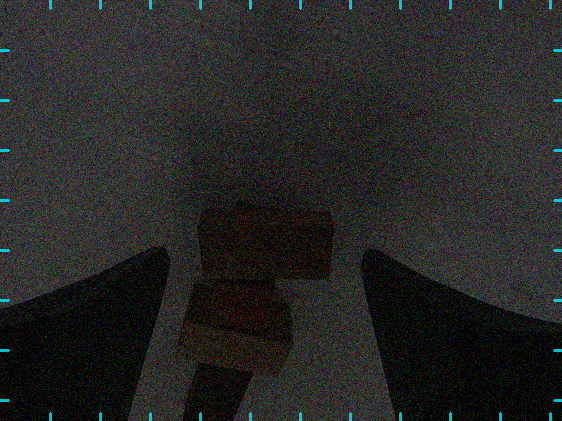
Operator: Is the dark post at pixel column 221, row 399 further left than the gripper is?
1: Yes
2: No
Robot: 1: Yes
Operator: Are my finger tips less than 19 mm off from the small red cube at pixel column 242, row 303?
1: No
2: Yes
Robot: 1: No
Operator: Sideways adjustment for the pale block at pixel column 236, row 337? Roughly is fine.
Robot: 16 mm left
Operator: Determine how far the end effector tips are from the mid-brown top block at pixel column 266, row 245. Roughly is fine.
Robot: 4 mm
